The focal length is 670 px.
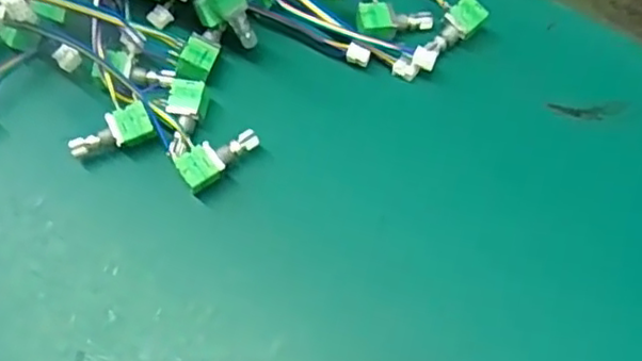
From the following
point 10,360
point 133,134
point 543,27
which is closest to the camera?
point 133,134

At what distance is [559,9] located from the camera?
0.26 metres

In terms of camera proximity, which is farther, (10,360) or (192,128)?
(10,360)

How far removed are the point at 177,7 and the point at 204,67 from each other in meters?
0.03

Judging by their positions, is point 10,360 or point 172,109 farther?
point 10,360

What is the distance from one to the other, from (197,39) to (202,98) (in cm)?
2.3

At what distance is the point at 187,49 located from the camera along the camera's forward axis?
0.24 metres

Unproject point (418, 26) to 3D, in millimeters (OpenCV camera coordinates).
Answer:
(37, -58, 254)

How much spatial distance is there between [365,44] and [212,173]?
73mm

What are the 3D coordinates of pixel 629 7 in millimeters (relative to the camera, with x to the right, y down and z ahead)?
(120, -67, 258)

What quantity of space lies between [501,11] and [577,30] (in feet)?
0.10

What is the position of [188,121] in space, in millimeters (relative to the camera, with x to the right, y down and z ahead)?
(-46, -20, 235)

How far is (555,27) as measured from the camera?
254 mm

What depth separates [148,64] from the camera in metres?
0.25

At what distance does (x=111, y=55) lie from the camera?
242 mm

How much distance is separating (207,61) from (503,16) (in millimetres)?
113

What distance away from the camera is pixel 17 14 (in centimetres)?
21.6

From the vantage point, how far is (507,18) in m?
0.26

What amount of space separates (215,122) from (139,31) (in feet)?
0.14

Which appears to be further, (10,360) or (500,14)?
(10,360)

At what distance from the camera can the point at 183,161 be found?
22.0cm

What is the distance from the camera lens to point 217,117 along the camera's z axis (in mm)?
244

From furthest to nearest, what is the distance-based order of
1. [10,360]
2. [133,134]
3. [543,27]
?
[10,360] → [543,27] → [133,134]
